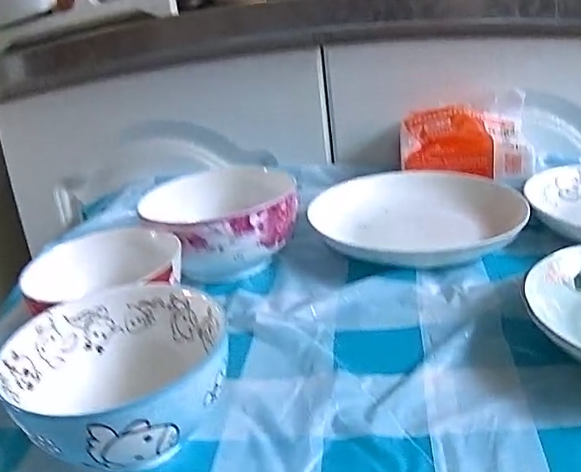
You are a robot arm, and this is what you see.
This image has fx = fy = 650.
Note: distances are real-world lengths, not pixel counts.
**Straight-line distance, the point at 24,380 to the point at 399,420? Tell me briefly.**
Close to 199 millimetres.

**The point at 172,105 or the point at 399,420, farther from camera? Tell me briefly.**
The point at 172,105, by depth.

**What depth does the camera see the point at 99,46 at? Tell me briefly.**
Somewhere near 676 millimetres.

